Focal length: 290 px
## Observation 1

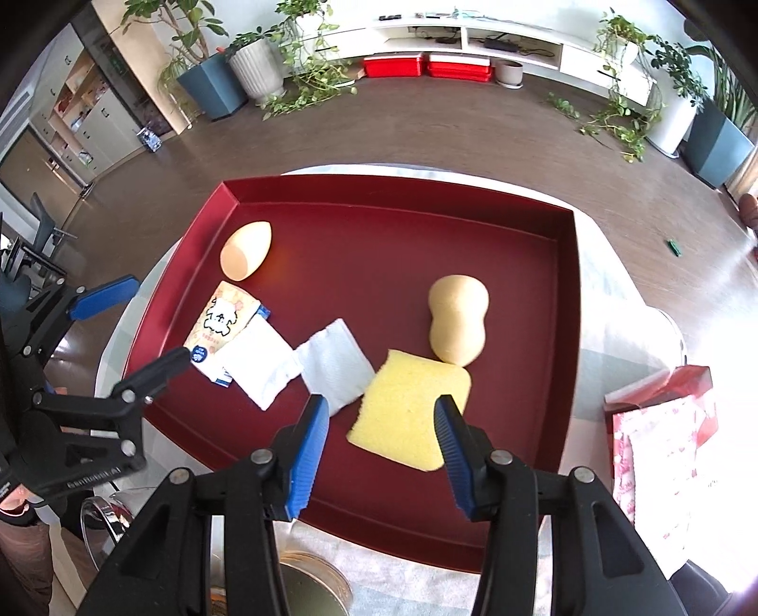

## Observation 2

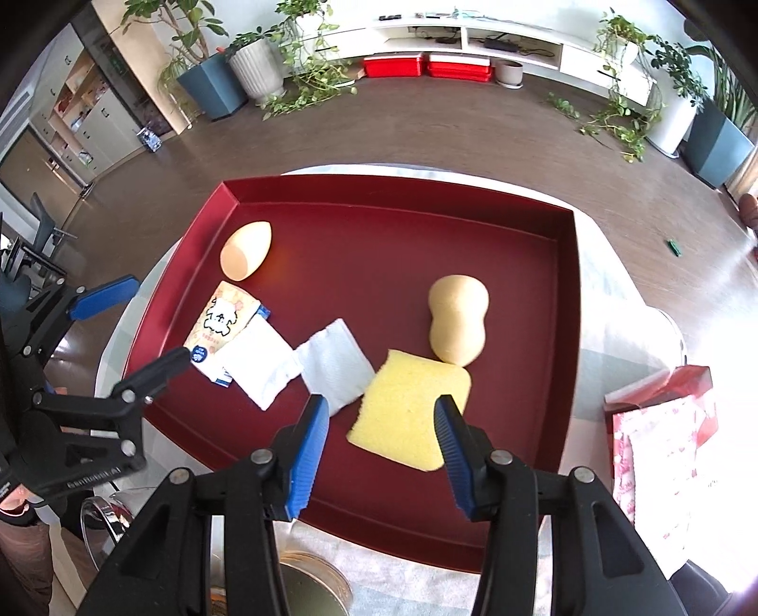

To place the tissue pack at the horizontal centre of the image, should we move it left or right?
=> right
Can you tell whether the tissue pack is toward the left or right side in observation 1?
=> left
